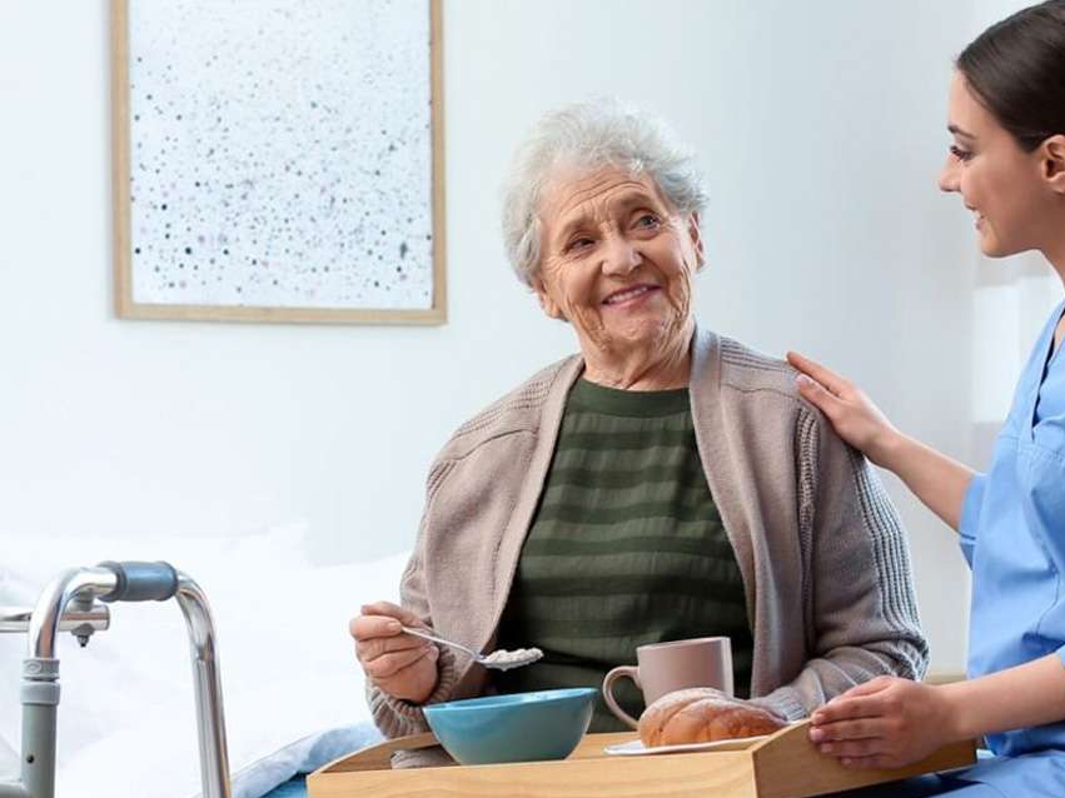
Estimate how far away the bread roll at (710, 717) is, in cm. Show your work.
Edge pixels: (638, 733), (782, 718)
Physical size: about 12.1 cm
Size in pixels = sqrt((782 - 638)^2 + (733 - 718)^2) = 145 px
Focal length: about 3250 px
Depth = focal length * physical size / size in pixels = 3250 * 12.1 / 145 = 271.2 cm
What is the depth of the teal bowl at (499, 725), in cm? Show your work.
Edge pixels: (422, 714), (598, 696)
Physical size: about 15.0 cm
Size in pixels = sqrt((598 - 422)^2 + (714 - 696)^2) = 177 px
Depth = focal length * physical size / size in pixels = 3250 * 15.0 / 177 = 275.4 cm
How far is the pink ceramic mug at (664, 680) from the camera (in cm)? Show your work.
Edge pixels: (602, 696), (732, 655)
Physical size: about 12.1 cm
Size in pixels = sqrt((732 - 602)^2 + (696 - 655)^2) = 136 px
Depth = focal length * physical size / size in pixels = 3250 * 12.1 / 136 = 289.2 cm
